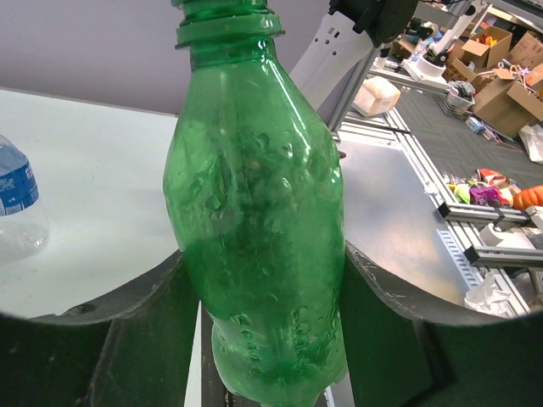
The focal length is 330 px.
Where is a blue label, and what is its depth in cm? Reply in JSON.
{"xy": [19, 194], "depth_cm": 35.2}
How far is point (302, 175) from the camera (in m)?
0.097
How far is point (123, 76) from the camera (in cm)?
69.7
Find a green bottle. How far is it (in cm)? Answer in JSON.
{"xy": [253, 182], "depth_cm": 9.4}
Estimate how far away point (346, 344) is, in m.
0.121
